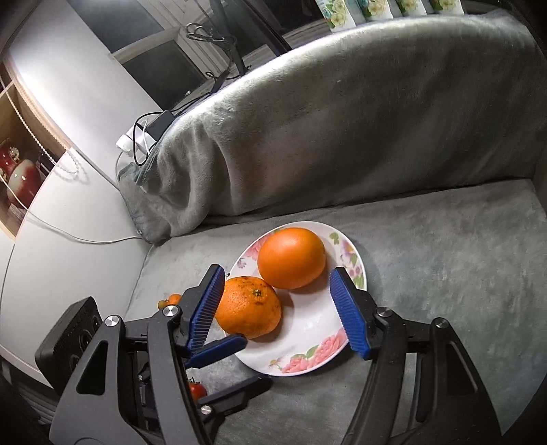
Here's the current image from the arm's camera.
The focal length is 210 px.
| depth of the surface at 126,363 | 4.9 centimeters |
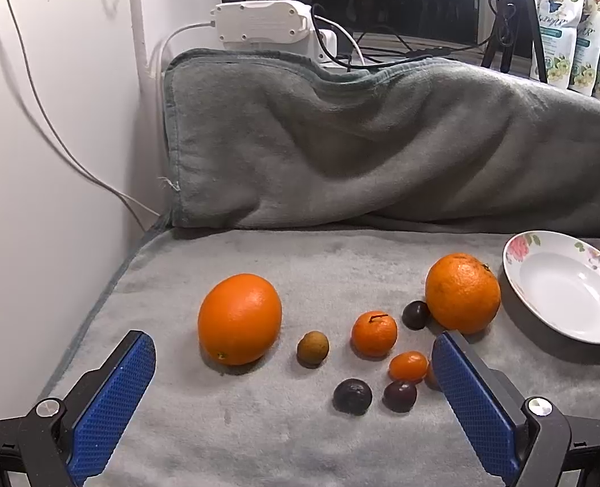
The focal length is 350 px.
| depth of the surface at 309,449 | 20.2 centimeters |
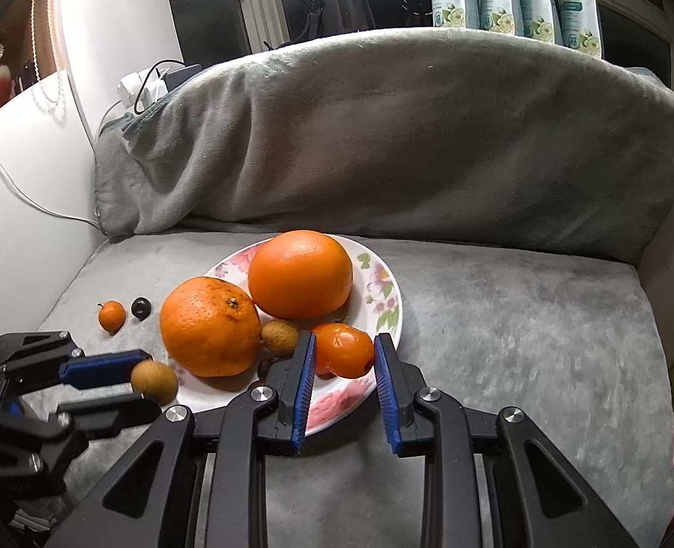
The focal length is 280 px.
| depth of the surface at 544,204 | 18.8 centimeters |
